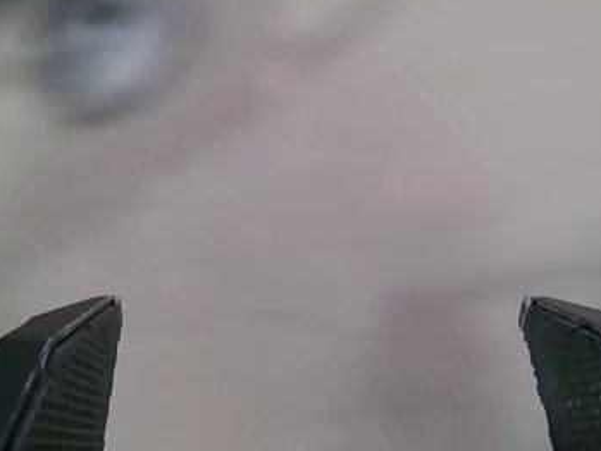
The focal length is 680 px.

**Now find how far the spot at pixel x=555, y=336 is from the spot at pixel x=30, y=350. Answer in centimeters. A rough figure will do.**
7 centimeters.

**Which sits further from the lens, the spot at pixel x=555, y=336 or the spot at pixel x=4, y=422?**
The spot at pixel x=555, y=336.

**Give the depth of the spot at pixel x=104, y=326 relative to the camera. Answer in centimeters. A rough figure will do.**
9 centimeters.

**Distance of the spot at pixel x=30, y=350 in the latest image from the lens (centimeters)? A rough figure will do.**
7 centimeters.

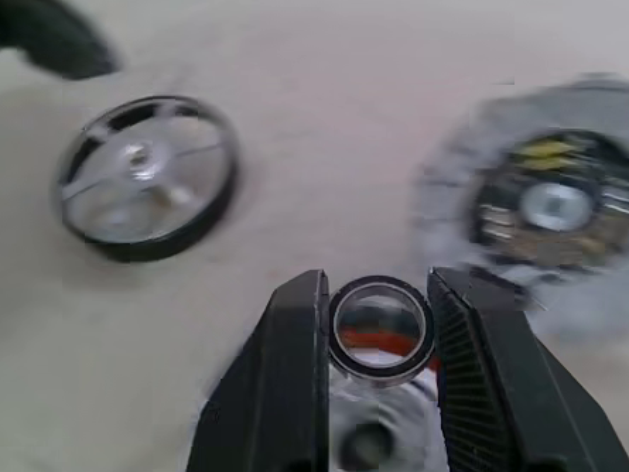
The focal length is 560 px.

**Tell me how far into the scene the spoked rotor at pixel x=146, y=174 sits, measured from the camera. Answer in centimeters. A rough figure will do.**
26 centimeters.

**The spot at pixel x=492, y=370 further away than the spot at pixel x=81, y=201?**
No.

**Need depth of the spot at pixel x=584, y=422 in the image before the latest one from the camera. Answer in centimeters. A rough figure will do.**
9 centimeters.

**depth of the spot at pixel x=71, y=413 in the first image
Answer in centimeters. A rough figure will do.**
8 centimeters.

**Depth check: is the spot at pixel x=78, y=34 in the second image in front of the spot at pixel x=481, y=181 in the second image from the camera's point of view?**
No.

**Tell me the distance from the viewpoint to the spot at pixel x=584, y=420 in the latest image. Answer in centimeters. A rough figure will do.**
6 centimeters.

